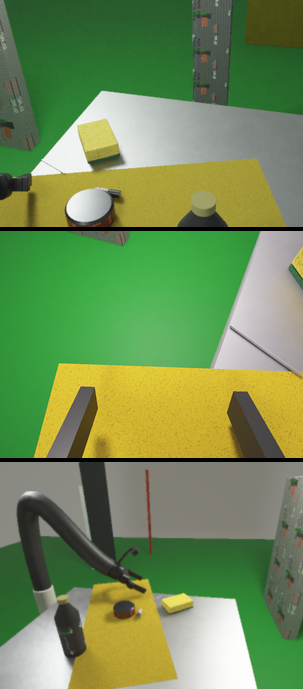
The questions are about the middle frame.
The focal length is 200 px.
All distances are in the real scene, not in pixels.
spatial distance the spot at (120, 293) to the spot at (54, 404) = 114.9 centimetres
camera proximity the spot at (120, 293) vs the spot at (239, 354) = The spot at (239, 354)
viewer distance to the spot at (54, 404) = 18.7 centimetres
Euclidean the spot at (34, 240)–the spot at (239, 354) = 189.6 centimetres
the spot at (1, 363) depth (from camera) = 113.7 centimetres
closer to viewer the spot at (34, 240) vs the spot at (281, 353) = The spot at (281, 353)
the spot at (184, 332) to the spot at (1, 363) straight line = 106.3 centimetres
the spot at (184, 332) camera distance = 111.0 centimetres
